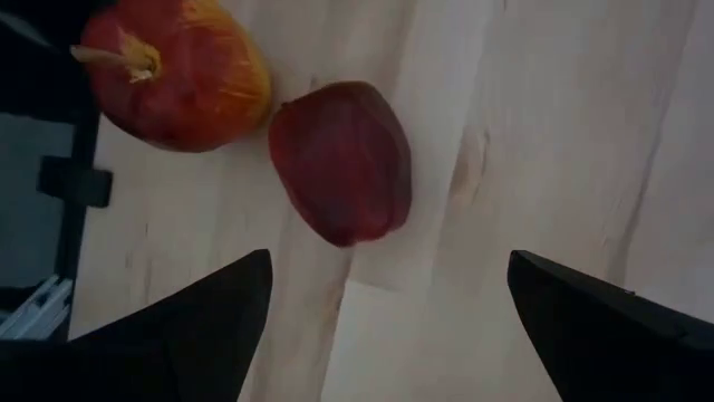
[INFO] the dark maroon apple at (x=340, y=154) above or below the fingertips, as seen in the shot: above
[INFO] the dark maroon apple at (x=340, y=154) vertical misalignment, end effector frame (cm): up by 2.3
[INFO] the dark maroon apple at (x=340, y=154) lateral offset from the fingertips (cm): left by 1.8
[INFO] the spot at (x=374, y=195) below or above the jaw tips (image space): above
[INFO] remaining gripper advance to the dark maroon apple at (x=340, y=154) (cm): 4.8
